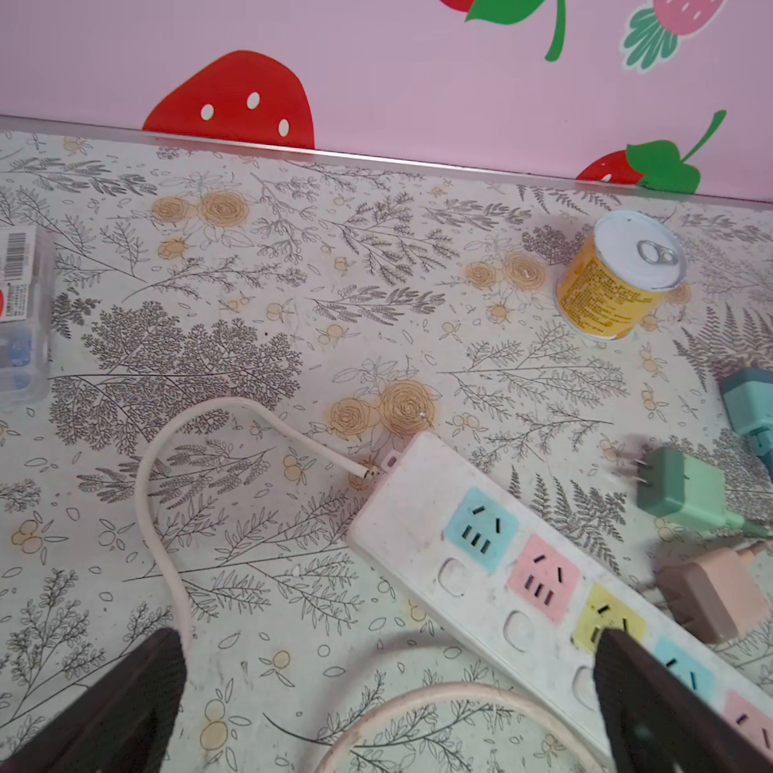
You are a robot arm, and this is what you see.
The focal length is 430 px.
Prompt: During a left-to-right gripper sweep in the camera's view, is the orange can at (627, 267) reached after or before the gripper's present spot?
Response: after

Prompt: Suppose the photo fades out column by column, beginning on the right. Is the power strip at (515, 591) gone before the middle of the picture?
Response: yes

